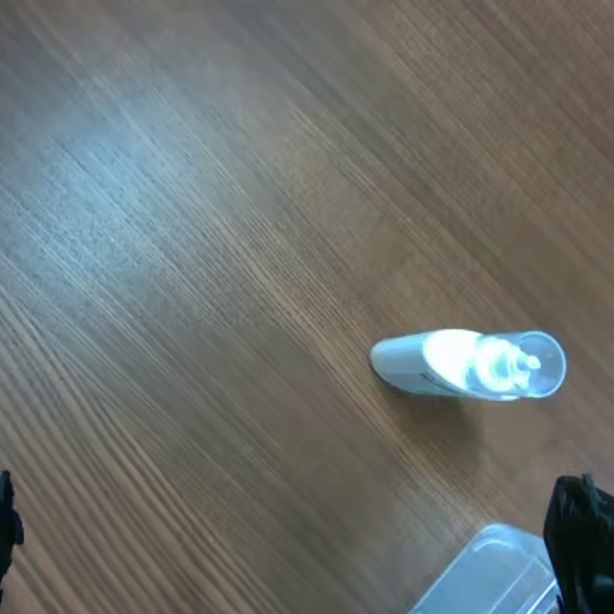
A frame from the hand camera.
the container near [498, 572] camera depth:
373 mm
the container near [498, 572] lateral displacement:
right 145 mm
